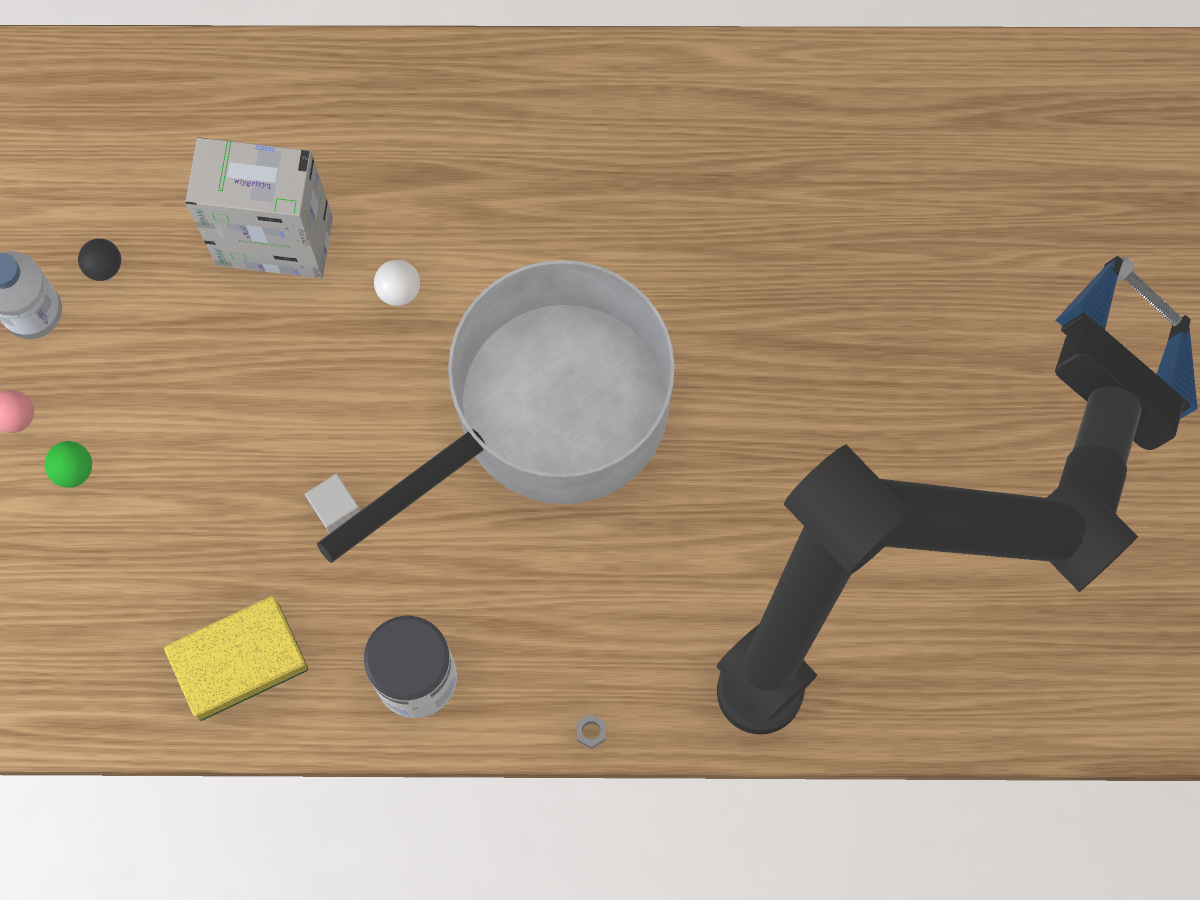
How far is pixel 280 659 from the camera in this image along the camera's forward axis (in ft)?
7.294

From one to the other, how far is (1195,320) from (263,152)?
87.4 centimetres

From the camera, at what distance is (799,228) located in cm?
235.5

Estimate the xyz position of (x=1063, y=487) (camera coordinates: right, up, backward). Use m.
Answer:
(0.332, -0.027, -1.785)

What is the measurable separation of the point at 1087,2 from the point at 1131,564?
1.059m

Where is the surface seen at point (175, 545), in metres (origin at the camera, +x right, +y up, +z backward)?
(-0.389, -0.087, -2.283)

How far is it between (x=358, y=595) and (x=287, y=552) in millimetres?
77

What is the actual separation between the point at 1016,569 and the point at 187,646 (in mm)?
752

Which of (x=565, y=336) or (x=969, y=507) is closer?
(x=969, y=507)

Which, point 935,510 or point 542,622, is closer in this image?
point 935,510

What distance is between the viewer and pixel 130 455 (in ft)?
7.562

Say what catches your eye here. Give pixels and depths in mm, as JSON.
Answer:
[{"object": "ball", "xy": [68, 464], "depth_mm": 2260}, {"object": "nut", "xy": [589, 721], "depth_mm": 2226}]

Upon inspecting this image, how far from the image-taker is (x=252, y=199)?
218.3 cm

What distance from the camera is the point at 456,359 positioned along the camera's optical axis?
223.6 centimetres

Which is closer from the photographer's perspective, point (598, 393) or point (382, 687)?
point (382, 687)

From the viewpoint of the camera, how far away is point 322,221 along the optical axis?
7.559 feet

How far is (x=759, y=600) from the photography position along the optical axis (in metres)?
2.265

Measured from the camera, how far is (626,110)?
238.7 centimetres
